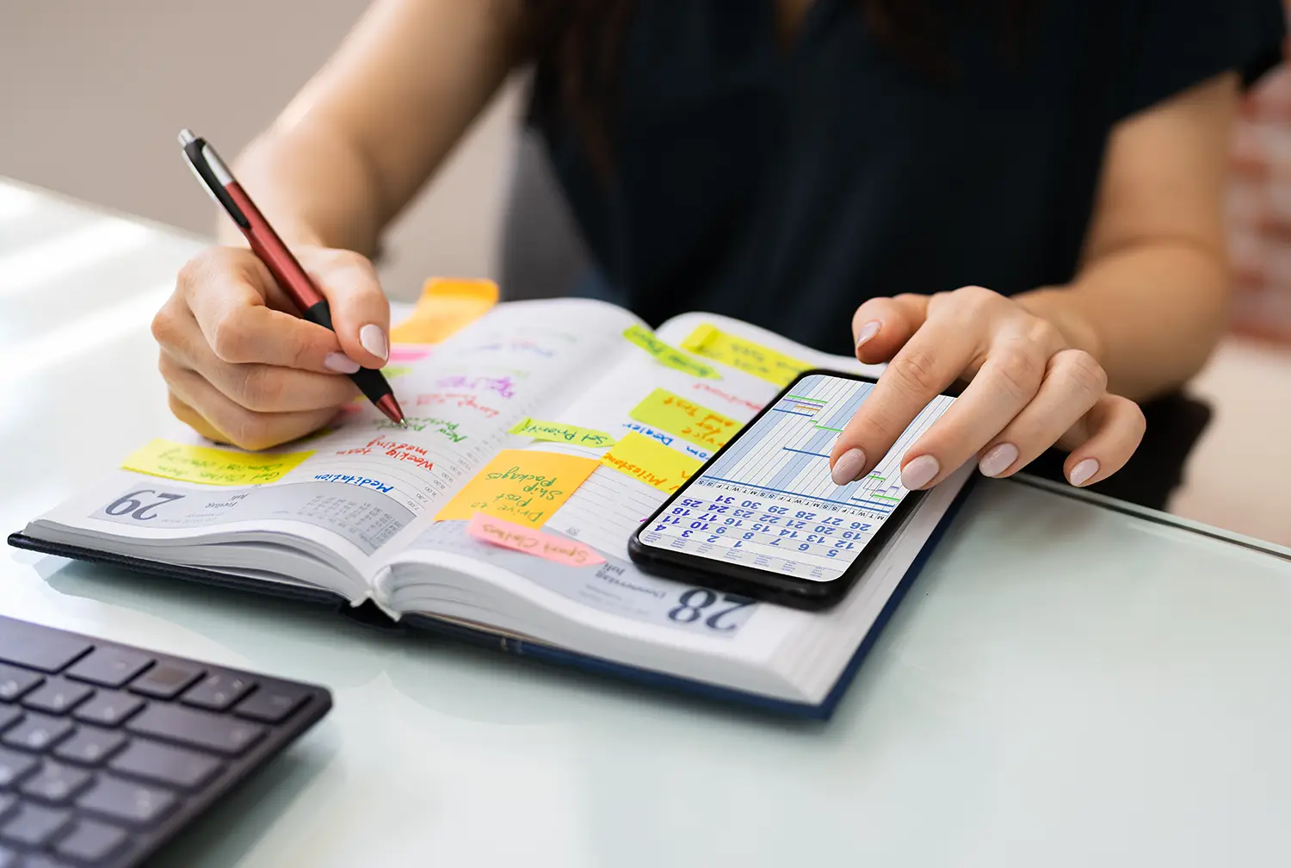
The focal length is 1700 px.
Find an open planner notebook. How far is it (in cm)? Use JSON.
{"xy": [514, 505], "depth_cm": 49.5}
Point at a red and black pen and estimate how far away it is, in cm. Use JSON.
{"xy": [278, 258], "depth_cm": 56.3}
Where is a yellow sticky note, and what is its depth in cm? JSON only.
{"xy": [211, 464], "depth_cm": 54.3}
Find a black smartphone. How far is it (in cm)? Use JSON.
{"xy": [785, 503], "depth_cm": 49.6}
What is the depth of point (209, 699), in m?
0.436
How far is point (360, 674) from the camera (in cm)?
47.0
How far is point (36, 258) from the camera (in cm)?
74.7
